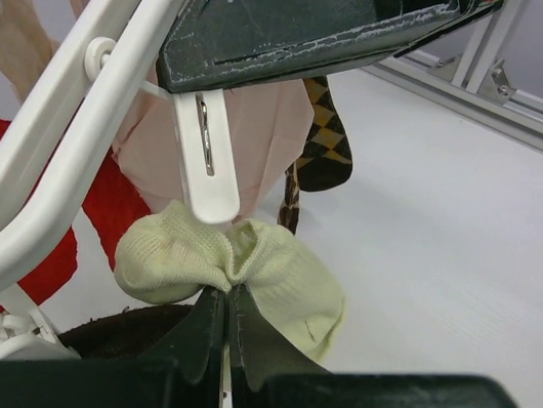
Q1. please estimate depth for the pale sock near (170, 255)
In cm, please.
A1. The distance from the camera to the pale sock near (170, 255) is 14 centimetres.

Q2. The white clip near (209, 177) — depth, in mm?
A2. The distance from the camera to the white clip near (209, 177) is 123 millimetres.

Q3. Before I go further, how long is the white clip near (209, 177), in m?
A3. The actual length of the white clip near (209, 177) is close to 0.04 metres.

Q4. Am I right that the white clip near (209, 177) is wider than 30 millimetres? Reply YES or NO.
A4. NO

